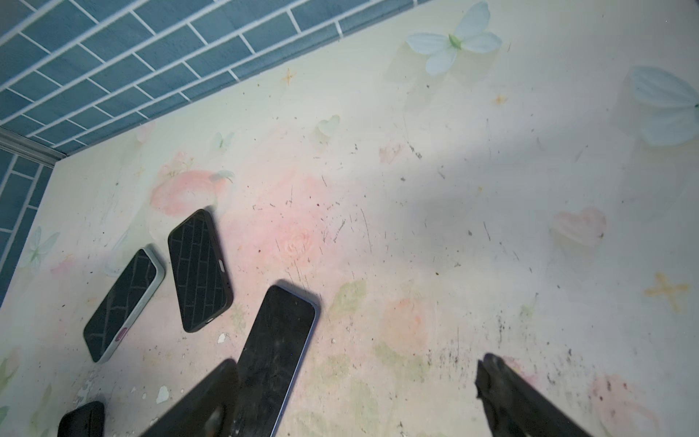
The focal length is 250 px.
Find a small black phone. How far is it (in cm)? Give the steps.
Pixel: (202, 284)
Edge pixels: (190, 216), (210, 321)
Apparent size = sqrt((210 - 190)^2 + (321 - 216)^2) = 107 px
Actual size ≈ 15.0 cm
Depth = focal length * actual size / apparent size = 250 * 15.0 / 107 = 35.0 cm
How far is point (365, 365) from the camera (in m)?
0.24
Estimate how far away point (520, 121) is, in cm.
26.1
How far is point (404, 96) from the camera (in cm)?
31.8
